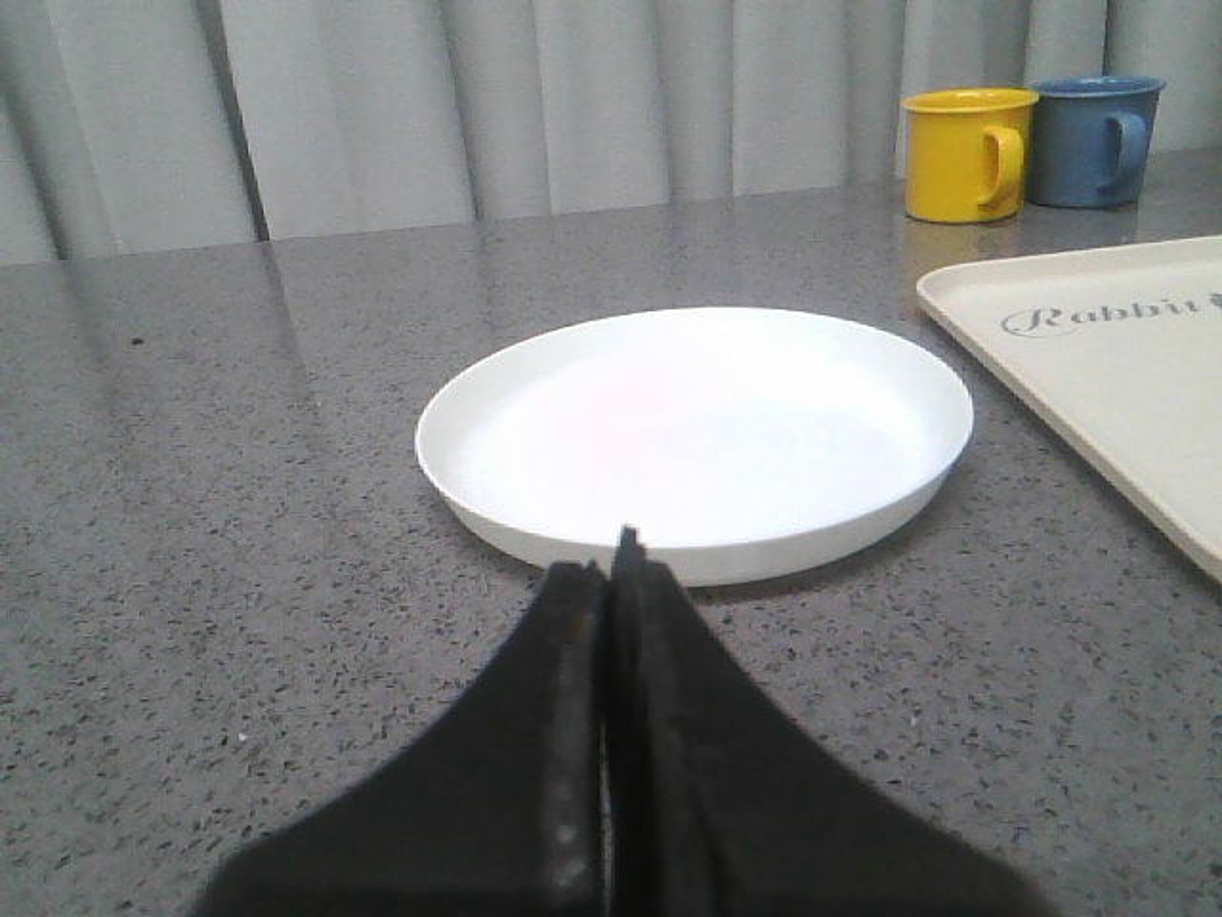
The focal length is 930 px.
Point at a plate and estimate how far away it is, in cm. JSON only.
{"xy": [760, 440], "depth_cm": 33.1}
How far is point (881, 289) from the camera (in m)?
0.479
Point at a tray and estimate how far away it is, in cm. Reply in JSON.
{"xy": [1100, 335], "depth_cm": 38.8}
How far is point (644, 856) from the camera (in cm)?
8.1
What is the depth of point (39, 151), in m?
0.675
